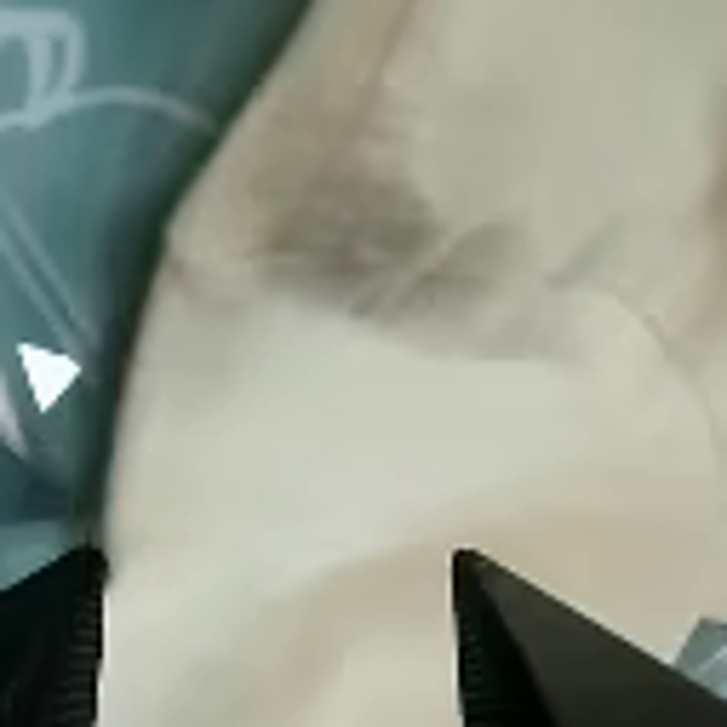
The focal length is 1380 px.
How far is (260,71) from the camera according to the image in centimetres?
13.7

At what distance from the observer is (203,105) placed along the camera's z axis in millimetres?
136

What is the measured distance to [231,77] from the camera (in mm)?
135

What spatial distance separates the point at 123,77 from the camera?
0.420 feet

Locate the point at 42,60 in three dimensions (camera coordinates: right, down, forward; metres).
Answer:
(-0.029, -0.027, 0.122)

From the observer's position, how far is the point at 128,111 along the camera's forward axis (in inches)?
5.15

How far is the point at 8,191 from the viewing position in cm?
12.9

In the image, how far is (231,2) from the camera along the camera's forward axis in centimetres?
12.9

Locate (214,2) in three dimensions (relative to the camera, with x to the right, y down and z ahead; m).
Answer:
(-0.014, -0.034, 0.128)

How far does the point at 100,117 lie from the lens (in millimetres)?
129

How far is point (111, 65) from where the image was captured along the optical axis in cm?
12.6

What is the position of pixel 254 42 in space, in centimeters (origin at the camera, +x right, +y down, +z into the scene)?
(-1.1, -3.1, 13.4)
